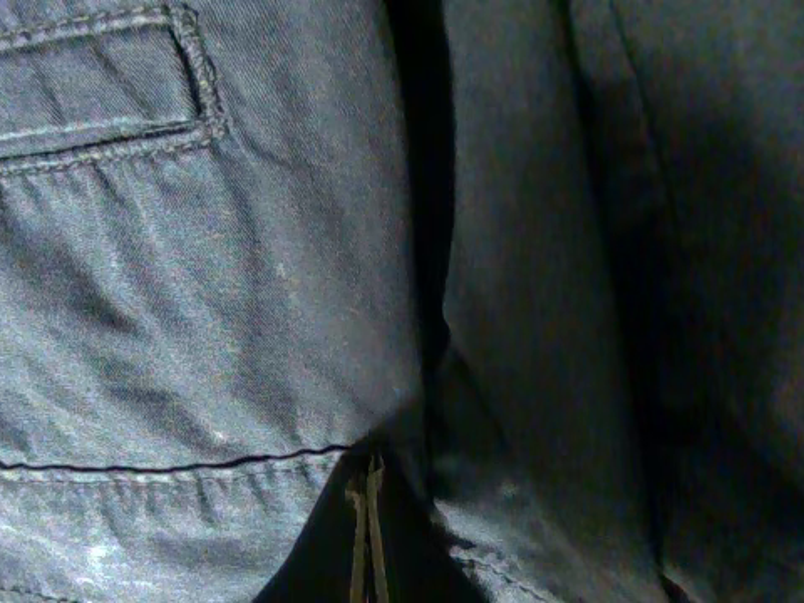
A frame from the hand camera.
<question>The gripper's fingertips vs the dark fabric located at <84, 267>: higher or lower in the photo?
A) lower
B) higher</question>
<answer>A) lower</answer>
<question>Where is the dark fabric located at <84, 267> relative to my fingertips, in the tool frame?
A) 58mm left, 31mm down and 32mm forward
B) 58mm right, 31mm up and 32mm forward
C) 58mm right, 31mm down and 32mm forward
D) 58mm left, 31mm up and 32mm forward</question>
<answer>D) 58mm left, 31mm up and 32mm forward</answer>
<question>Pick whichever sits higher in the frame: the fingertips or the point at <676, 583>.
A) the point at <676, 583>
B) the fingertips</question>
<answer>B) the fingertips</answer>
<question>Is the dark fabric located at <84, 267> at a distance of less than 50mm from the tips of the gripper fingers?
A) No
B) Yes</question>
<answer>A) No</answer>
